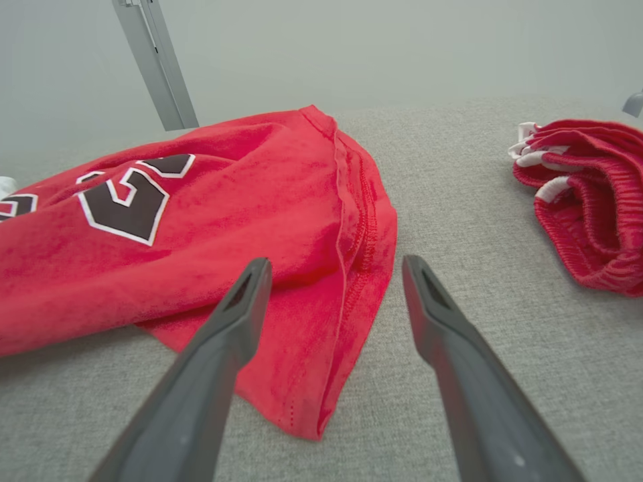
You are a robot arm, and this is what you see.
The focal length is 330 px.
Q1. From this vantage point, how far off is the surface at (254, 446)?
(A) 24.7cm
(B) 12.9cm
A1. (B)

Q2. how far away is the red hem located at (324, 335) from the camera in this shot
(A) 32.5cm
(B) 15.3cm
(C) 7.2cm
A2. (B)

Q3. So how far away from us is the surface at (592, 150) in this picture?
(A) 34.9cm
(B) 17.2cm
(C) 8.5cm
(D) 4.2cm
A3. (B)

Q4. In this image, is the surface at (619, 460) over 5cm away from the camera?
(A) No
(B) Yes
A4. (B)

Q5. Say which is more distant from the camera: the surface at (504, 167) or the surface at (441, 223).
(A) the surface at (441, 223)
(B) the surface at (504, 167)
A5. (B)

